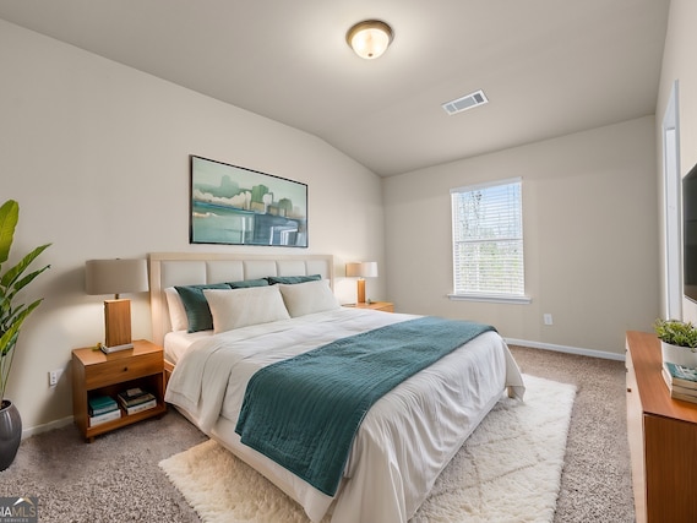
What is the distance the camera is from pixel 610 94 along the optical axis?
3070mm

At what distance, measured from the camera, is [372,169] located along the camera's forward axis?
17.0 ft

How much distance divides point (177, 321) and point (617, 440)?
10.8 ft

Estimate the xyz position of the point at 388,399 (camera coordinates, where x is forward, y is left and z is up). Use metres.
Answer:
(1.43, -0.18, -0.61)

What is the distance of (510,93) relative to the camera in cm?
317

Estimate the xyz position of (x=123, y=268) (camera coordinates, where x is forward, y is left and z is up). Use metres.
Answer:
(2.32, 1.59, -0.05)

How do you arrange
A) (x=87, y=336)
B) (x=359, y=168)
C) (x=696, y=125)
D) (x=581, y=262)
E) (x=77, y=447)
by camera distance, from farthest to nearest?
(x=359, y=168) > (x=581, y=262) > (x=87, y=336) > (x=77, y=447) > (x=696, y=125)

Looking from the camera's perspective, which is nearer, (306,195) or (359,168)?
(306,195)

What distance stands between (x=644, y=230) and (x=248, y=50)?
4185 millimetres

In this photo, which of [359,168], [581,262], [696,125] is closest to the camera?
[696,125]

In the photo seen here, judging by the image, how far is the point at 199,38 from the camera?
247 centimetres

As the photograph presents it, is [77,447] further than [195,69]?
No

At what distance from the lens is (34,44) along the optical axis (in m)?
2.32

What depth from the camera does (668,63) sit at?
241 centimetres

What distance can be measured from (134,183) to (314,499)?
8.93 ft

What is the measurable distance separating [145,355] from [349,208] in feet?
10.5

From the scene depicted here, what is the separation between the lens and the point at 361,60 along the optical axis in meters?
2.78

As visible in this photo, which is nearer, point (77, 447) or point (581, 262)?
point (77, 447)

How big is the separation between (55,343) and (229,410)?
5.12ft

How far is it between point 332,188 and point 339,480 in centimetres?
377

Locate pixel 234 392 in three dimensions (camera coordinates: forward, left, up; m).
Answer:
(1.81, 0.63, -0.73)

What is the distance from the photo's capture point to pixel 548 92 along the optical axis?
3112 mm

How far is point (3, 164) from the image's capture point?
2.19 metres
